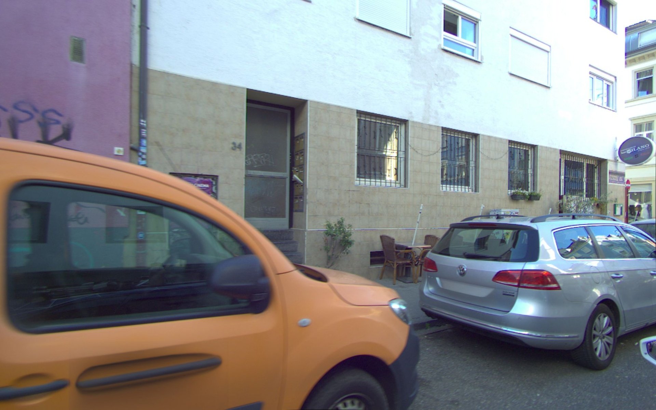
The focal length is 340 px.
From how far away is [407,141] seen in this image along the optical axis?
7498 mm

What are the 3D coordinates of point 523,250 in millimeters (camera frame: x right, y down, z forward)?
(1871, 402, 3252)

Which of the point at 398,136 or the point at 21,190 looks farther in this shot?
the point at 398,136

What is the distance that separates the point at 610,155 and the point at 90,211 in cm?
1614

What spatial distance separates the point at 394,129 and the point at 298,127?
232 cm

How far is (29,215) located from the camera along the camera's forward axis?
4.11 ft

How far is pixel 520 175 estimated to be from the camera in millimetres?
10236

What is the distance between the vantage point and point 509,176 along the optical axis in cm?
1061

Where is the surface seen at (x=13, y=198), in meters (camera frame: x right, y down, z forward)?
(-1.18, -0.03, 1.25)

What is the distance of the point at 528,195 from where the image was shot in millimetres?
9543

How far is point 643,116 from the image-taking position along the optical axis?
22.9 m

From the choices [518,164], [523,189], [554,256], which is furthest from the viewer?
[518,164]

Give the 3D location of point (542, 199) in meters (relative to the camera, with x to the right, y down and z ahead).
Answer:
(6.41, -0.24, 10.18)

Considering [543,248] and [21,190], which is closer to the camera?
[21,190]

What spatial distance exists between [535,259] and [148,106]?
17.2 ft

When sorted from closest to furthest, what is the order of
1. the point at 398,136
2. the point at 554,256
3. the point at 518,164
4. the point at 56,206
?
the point at 56,206 < the point at 554,256 < the point at 398,136 < the point at 518,164

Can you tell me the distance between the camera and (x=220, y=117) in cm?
543

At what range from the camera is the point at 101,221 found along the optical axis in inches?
53.5

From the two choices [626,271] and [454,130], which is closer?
[626,271]

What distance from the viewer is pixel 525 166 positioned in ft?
33.1

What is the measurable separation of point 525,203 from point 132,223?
10.5 meters

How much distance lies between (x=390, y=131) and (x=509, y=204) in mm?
4355

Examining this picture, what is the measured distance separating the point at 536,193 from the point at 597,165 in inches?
191
